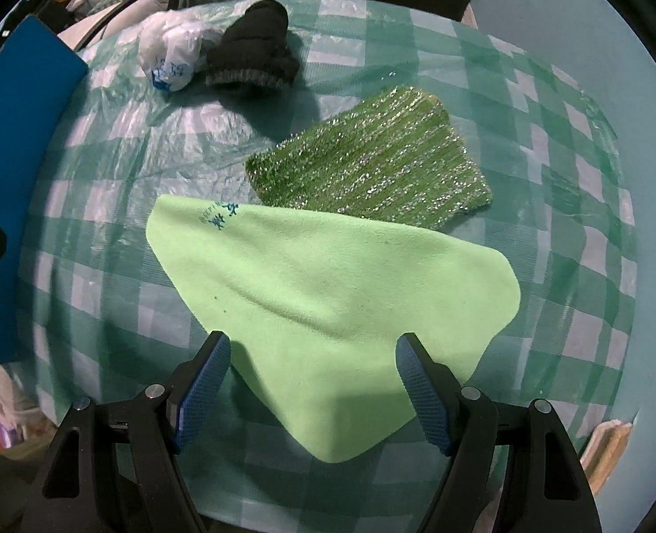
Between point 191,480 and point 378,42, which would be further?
point 378,42

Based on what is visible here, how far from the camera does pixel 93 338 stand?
122 millimetres

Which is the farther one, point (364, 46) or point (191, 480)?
point (364, 46)

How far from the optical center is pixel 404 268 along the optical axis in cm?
11.0

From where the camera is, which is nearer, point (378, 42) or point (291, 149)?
point (291, 149)

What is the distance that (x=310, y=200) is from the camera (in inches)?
4.59

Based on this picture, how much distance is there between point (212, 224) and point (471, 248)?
0.12 metres

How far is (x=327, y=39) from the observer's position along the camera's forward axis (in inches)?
5.35

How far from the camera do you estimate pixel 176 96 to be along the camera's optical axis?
0.13m

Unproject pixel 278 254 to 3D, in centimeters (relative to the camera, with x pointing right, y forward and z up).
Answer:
(-2.1, 11.8, 0.5)

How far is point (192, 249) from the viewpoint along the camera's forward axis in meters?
0.12

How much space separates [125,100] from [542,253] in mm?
296

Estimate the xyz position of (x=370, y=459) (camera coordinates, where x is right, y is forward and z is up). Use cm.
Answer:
(2.4, 11.6, -9.9)

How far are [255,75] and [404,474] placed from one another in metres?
0.21

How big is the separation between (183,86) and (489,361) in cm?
23.2

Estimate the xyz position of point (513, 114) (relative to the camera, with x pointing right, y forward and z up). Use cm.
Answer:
(12.5, 13.1, 10.0)

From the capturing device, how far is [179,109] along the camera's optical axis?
0.433 feet

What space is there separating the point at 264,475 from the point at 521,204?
207 millimetres

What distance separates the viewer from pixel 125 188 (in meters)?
0.13

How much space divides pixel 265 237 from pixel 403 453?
12.9 centimetres

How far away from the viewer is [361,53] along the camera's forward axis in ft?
0.44
